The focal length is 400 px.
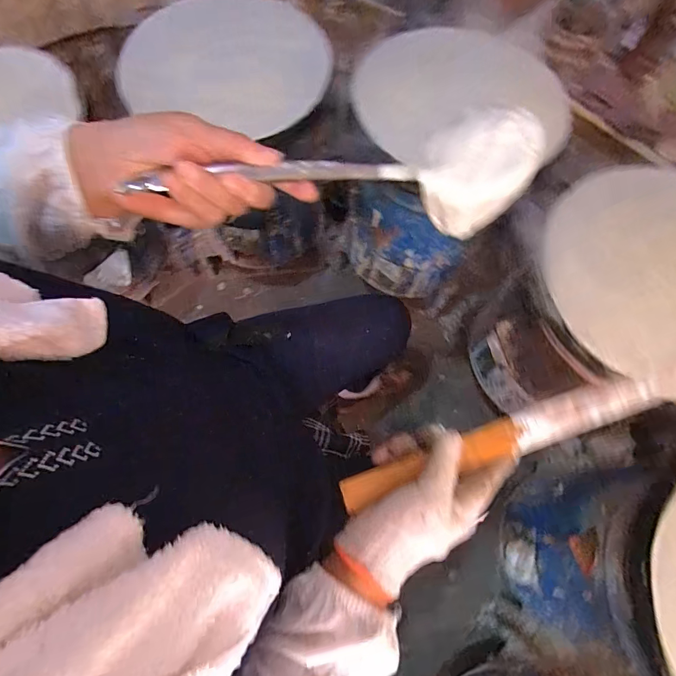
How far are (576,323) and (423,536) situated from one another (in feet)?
1.31

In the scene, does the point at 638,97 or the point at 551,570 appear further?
the point at 638,97

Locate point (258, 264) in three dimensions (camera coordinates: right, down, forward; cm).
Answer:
(-23.8, -22.2, 117.7)

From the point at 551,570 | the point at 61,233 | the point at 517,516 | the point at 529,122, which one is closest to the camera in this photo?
the point at 61,233

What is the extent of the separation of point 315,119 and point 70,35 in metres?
1.18

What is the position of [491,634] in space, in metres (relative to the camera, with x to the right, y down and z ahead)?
(0.381, 0.735, 1.003)

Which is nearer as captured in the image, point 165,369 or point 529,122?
point 529,122

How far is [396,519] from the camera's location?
325 mm

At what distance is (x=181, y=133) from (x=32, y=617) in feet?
0.89

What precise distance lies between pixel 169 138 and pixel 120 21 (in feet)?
5.95

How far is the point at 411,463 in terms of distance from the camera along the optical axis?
0.36m

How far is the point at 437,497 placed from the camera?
12.94 inches

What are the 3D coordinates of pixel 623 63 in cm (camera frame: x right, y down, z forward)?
(62.6, -60.3, 86.7)

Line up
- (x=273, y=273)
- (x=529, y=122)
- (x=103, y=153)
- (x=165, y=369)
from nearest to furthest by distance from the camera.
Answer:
(x=103, y=153) < (x=529, y=122) < (x=165, y=369) < (x=273, y=273)

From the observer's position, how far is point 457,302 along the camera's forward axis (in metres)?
1.27

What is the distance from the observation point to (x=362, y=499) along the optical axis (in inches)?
13.96

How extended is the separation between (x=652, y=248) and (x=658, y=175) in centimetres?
14.2

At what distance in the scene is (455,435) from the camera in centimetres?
35.9

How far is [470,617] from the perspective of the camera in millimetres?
1052

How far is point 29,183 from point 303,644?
1.331ft

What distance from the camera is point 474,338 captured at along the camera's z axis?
0.99 meters

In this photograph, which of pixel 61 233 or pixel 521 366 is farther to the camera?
pixel 521 366

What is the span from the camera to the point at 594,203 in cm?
64.9
